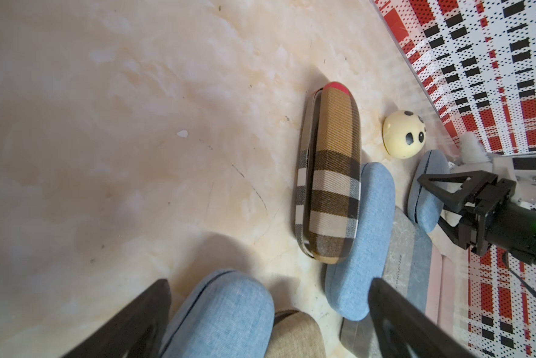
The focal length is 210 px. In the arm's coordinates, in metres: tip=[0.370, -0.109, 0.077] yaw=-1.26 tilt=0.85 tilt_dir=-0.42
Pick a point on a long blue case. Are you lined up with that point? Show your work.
Long blue case: pixel (226, 309)
Going straight down, the gripper lands at: (224, 265)
Error right in the picture ≈ -0.005 m
Error up in the picture ≈ -0.018 m
Picture right, in the arm's axes = (cos(yaw), sin(yaw)) = (cos(-1.26), sin(-1.26)) = (0.306, -0.952)
Picture up, in the arm's axes = (-sin(yaw), cos(yaw)) = (0.952, 0.306)
Move = error right × picture right + error up × picture up = -0.005 × (0.306, -0.952) + (-0.018) × (0.952, 0.306) = (-0.019, -0.001) m
Goal = tip + move = (0.370, -0.109) + (-0.019, -0.001) = (0.351, -0.110) m
Length of the move = √((-0.019)² + (-0.001)²) = 0.019 m
Lined up (within 0.02 m)? 0.019 < 0.02, so yes
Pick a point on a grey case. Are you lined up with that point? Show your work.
Grey case: pixel (405, 246)
Going straight down, the gripper lands at: (224, 265)
Error right in the picture ≈ 0.239 m
Error up in the picture ≈ -0.015 m (measured parallel to the ground, though from here the point appears above the landing spot)
Picture right, in the arm's axes = (cos(yaw), sin(yaw)) = (cos(-1.26), sin(-1.26)) = (0.306, -0.952)
Picture up, in the arm's axes = (-sin(yaw), cos(yaw)) = (0.952, 0.306)
Move = error right × picture right + error up × picture up = 0.239 × (0.306, -0.952) + (-0.015) × (0.952, 0.306) = (0.059, -0.232) m
Goal = tip + move = (0.370, -0.109) + (0.059, -0.232) = (0.429, -0.341) m
Length of the move = √(0.059² + (-0.232)²) = 0.239 m
Lined up (within 0.02 m)? 0.239 ≥ 0.02, so no
